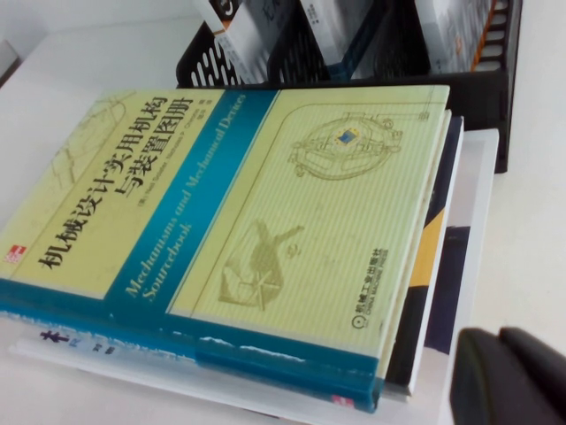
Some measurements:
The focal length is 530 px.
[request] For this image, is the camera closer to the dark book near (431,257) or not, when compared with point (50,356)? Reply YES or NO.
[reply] YES.
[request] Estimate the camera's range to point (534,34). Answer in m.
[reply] About 0.483 meters from the camera.
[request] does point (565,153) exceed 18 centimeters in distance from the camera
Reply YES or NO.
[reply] YES.
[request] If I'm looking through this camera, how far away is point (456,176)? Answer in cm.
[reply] 35.2 centimeters from the camera.
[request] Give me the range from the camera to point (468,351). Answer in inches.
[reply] 4.2 inches.
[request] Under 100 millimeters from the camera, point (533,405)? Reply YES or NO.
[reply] YES.
